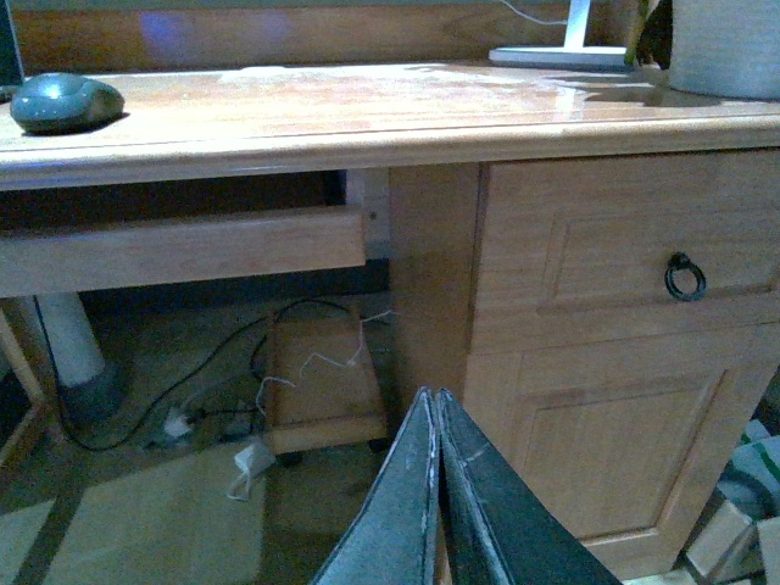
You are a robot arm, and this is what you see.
How long is a straight line from the fingertips to the keyboard tray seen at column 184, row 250?
A: 51.5 cm B: 12.3 cm C: 19.9 cm D: 32.0 cm
D
Estimate the distance from the fingertips to the mouse.
A: 39.2 cm B: 25.2 cm
A
